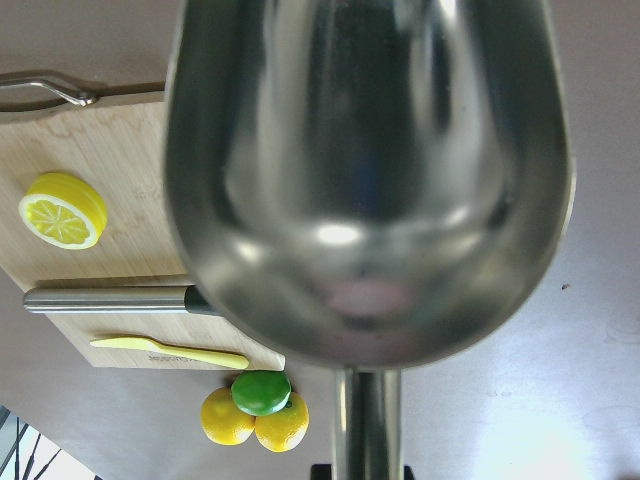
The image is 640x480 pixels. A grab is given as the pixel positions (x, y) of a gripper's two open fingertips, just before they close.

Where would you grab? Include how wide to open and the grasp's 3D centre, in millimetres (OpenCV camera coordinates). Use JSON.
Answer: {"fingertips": [[17, 177], [116, 236]], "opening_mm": 81, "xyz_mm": [-196, -23, 360]}

